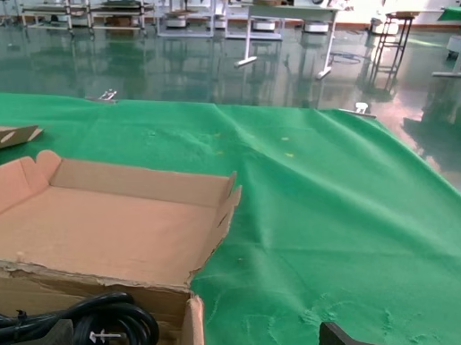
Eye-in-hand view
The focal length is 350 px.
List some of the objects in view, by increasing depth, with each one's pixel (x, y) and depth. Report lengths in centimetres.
1. white folding table: [254, 11], 277.2 cm
2. black stool: [405, 19], 343.8 cm

